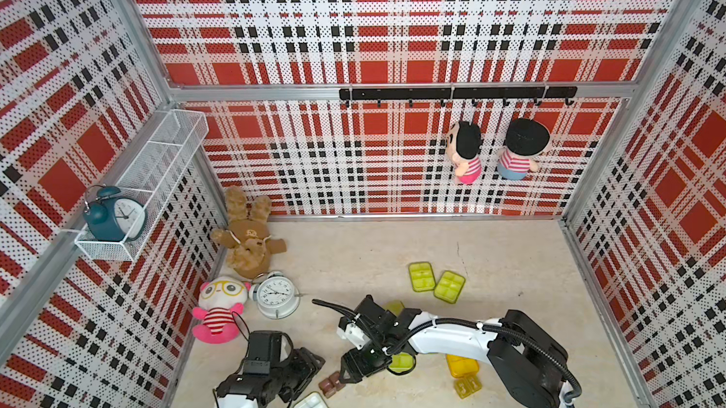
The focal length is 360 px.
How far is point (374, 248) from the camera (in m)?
1.157
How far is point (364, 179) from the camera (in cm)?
117.9
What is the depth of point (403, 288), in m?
1.057
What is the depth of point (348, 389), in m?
0.868
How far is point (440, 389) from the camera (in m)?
0.869
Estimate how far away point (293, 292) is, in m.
0.995
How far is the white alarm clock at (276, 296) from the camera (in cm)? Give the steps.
Edges: (276, 272), (276, 319)
Physical span: about 13.7 cm
Span in the image = 319 - 272 = 47 px
Depth = focal length * physical span / span in the image = 360 * 13.7 / 47 = 104.9 cm
